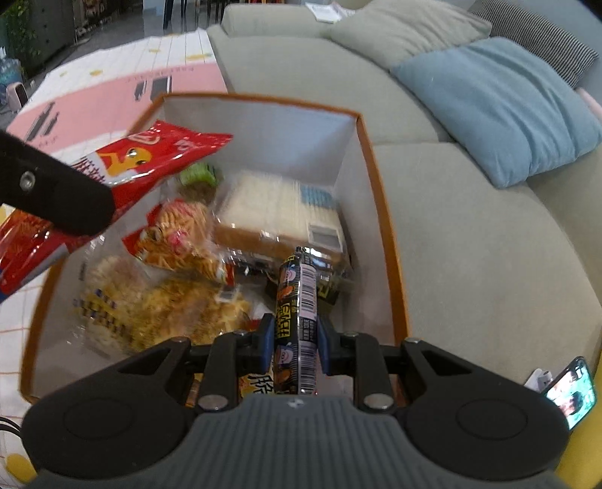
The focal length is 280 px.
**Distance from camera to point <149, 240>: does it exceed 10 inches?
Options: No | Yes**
No

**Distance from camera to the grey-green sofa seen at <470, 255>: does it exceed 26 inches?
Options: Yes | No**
No

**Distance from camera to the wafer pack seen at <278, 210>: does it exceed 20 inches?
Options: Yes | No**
No

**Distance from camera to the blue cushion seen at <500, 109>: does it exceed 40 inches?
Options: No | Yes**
No

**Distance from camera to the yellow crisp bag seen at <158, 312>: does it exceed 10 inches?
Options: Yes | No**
No

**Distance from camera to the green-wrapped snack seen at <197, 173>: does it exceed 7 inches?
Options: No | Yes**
Yes

